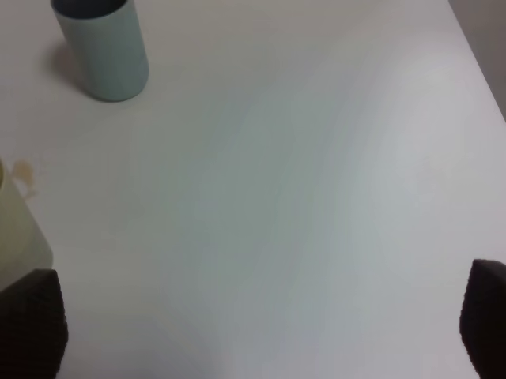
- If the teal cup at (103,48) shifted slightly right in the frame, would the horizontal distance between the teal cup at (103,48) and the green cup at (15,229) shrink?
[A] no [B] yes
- [A] no
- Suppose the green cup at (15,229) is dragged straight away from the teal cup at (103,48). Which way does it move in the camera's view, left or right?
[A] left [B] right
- [A] left
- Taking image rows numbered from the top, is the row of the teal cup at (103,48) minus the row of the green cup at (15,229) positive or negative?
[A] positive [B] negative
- [B] negative
